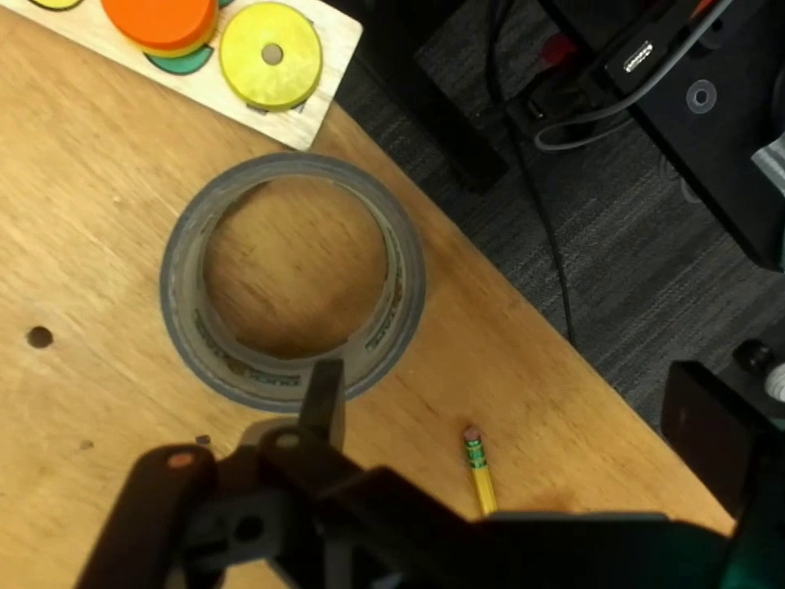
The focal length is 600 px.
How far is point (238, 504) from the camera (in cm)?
11.1
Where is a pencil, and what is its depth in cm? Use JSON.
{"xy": [473, 434], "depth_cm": 27.6}
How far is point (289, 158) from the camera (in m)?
0.198
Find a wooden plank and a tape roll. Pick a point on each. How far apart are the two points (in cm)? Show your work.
Wooden plank: pixel (204, 80), depth ≈ 22.4 cm
Tape roll: pixel (257, 379), depth ≈ 22.3 cm
Difference across the image ≈ 11.3 cm
Depth difference = 22.4 - 22.3 = 0.1 cm
Total distance = √(difference across the image² + depth difference²) = √(11.3² + 0.1²) = 11.3 cm
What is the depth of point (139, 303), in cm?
24.8
